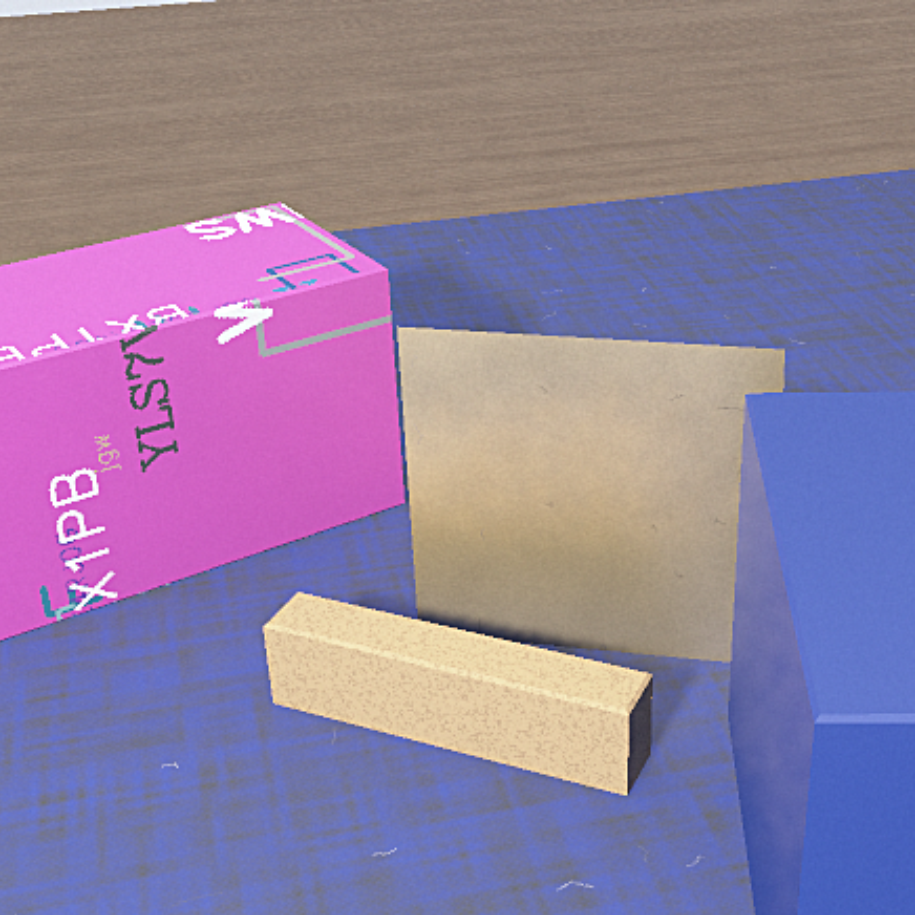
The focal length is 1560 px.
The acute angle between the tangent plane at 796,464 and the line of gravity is 90°.
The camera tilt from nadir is 61°.
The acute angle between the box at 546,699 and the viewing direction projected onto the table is 63°.
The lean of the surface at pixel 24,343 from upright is 90°.
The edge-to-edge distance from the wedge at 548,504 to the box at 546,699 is 22 millimeters.
